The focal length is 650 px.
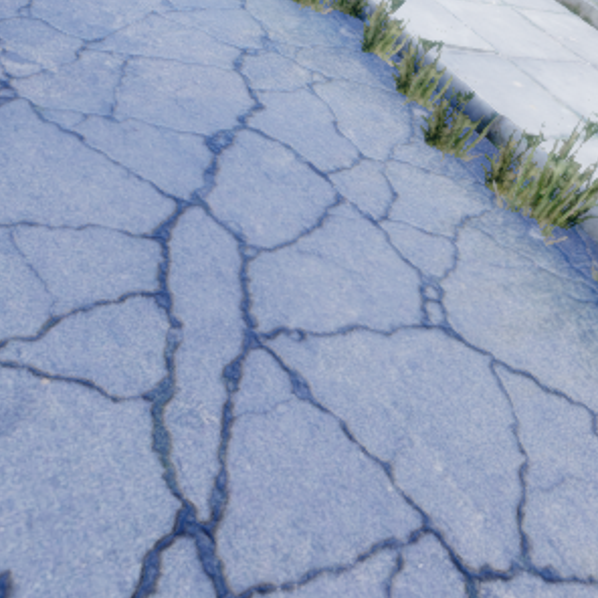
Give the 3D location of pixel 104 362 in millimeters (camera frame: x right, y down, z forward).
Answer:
(-525, 163, 1734)

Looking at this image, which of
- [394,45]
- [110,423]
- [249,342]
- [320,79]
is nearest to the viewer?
[110,423]

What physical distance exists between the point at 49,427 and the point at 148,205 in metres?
0.92

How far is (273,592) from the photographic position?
150 centimetres

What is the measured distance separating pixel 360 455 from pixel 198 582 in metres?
0.56

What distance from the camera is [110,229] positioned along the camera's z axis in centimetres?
208

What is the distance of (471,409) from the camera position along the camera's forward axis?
2.08 m

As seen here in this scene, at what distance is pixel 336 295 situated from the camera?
2224 millimetres

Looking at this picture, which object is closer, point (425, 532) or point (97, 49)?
point (425, 532)

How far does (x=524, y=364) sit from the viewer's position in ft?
7.57

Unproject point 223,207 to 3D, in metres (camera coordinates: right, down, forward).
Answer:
(-0.28, -0.35, 2.35)

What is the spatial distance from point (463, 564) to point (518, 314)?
1.07m

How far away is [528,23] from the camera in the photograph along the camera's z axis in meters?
5.41

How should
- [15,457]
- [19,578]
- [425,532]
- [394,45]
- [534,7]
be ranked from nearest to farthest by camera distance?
[19,578]
[15,457]
[425,532]
[394,45]
[534,7]

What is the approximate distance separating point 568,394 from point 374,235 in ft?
2.85

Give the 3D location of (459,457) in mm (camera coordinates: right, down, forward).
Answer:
(450, 438, 1935)

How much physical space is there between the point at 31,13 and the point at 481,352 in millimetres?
2498

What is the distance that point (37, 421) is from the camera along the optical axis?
5.13 ft

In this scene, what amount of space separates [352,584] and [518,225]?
1.90 m

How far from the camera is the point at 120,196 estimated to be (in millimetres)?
2198

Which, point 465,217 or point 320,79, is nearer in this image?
point 465,217

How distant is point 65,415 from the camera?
1.60m
